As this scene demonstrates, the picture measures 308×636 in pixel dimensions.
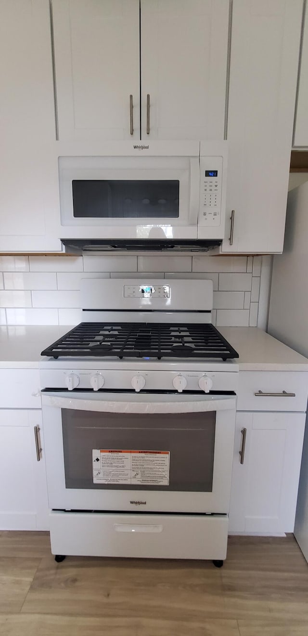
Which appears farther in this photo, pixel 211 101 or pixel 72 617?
pixel 211 101

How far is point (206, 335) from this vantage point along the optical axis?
135 cm

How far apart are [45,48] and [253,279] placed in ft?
4.73

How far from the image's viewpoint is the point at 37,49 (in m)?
1.23

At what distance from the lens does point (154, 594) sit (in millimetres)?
1112

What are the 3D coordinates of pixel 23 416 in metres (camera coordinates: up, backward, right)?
(-0.41, -1.22, -0.54)

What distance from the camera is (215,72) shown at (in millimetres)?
1229

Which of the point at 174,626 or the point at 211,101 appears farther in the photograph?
the point at 211,101

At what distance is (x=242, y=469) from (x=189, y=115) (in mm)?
1519

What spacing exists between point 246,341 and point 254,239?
1.59ft

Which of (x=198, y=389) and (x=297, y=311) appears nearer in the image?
(x=198, y=389)

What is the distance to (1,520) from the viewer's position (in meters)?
1.30

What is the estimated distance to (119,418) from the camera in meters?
1.12

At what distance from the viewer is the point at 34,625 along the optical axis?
1.02m

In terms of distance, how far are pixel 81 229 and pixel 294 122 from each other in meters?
1.03

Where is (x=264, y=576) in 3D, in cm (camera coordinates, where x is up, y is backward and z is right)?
(-105, -119, 45)

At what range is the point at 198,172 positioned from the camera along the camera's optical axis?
119cm

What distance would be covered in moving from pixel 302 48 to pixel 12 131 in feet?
4.15

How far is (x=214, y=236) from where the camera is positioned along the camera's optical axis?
1.24 m

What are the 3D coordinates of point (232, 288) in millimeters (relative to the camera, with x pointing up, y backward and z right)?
(169, -1688, 453)

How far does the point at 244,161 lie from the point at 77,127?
2.43 feet
